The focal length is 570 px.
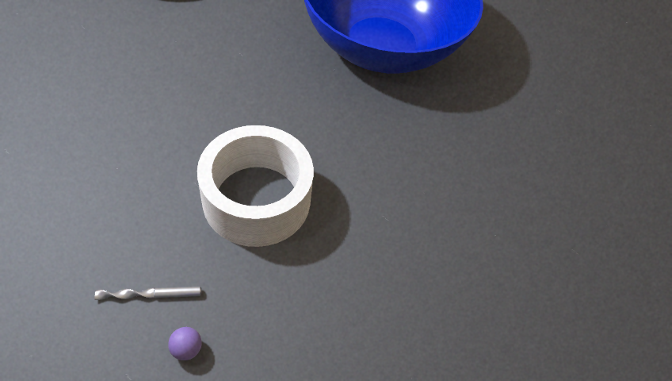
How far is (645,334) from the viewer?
49.4 centimetres

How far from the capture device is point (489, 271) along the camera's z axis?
514 mm

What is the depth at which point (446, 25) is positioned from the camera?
2.178ft

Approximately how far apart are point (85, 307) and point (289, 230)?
0.18m

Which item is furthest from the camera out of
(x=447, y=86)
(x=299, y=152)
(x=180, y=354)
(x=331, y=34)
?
(x=447, y=86)

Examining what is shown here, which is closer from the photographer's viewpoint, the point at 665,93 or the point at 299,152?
the point at 299,152

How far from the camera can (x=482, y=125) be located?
0.61 m

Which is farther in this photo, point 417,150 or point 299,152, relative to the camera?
point 417,150

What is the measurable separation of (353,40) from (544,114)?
237mm

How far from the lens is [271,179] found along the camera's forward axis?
0.55 metres

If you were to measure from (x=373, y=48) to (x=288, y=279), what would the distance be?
240 mm

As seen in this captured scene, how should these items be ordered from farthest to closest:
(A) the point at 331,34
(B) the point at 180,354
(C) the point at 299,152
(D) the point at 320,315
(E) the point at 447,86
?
(E) the point at 447,86
(A) the point at 331,34
(C) the point at 299,152
(D) the point at 320,315
(B) the point at 180,354

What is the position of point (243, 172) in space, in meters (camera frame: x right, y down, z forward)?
(-0.089, -0.017, 0.549)

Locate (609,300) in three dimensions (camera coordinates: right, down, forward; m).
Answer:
(0.246, 0.099, 0.510)

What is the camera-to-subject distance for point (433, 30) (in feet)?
2.21

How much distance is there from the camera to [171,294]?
0.47m

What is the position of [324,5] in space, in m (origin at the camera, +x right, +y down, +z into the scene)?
(-0.013, -0.216, 0.660)

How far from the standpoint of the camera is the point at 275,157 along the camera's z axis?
536 mm

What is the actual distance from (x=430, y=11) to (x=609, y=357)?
427 mm

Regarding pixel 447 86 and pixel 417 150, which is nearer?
pixel 417 150

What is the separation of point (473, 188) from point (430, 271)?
0.11m

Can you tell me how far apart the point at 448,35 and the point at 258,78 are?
0.736ft

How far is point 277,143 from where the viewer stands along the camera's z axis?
0.52 meters
